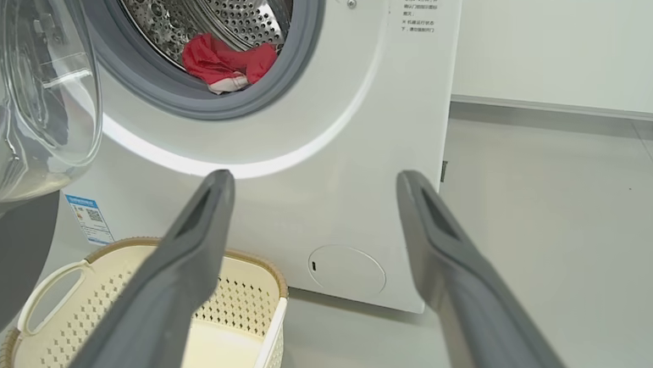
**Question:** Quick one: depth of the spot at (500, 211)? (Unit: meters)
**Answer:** I'd say 0.772 m.

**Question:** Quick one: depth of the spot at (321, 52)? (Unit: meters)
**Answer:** I'd say 0.397 m.

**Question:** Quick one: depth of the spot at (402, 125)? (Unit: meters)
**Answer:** I'd say 0.405 m.

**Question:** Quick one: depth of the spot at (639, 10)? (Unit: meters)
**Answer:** I'd say 0.777 m.

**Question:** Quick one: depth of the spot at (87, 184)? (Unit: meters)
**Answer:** I'd say 0.583 m.

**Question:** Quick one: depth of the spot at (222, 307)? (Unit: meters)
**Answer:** I'd say 0.562 m.

